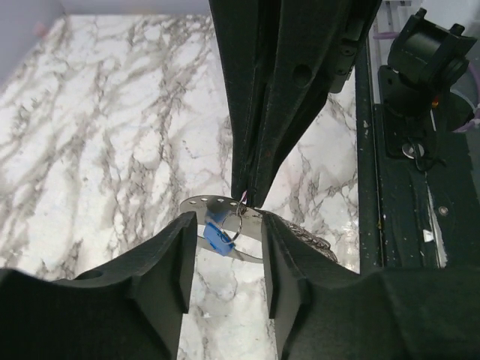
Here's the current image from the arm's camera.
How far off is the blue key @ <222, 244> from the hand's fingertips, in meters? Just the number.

0.03

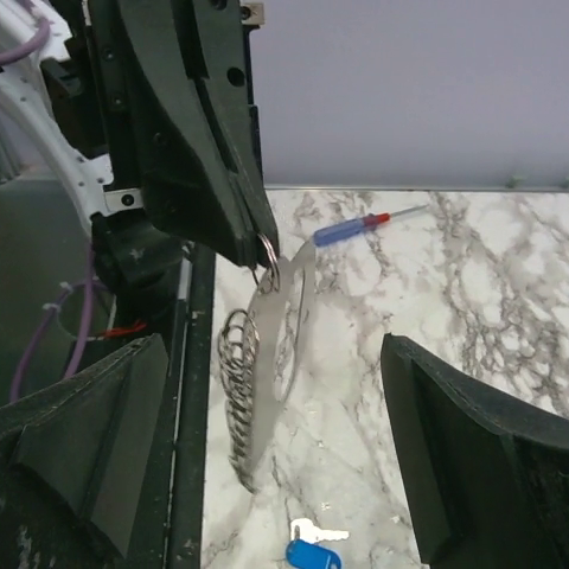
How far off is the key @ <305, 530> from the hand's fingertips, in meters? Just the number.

0.33

